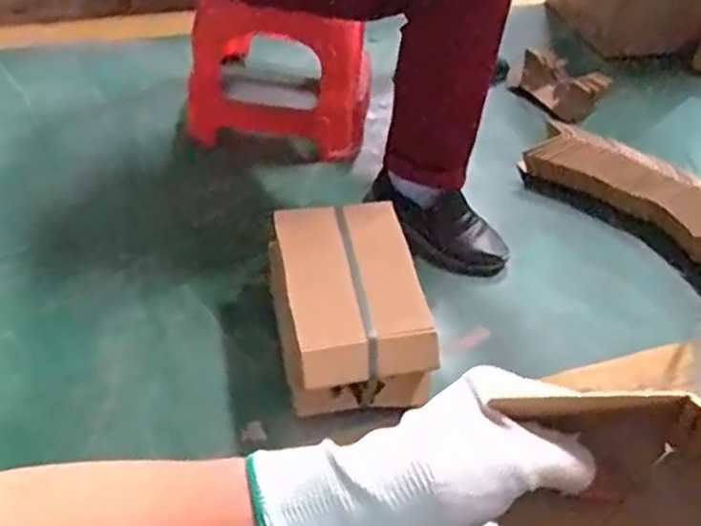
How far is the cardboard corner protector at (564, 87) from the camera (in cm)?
142.4
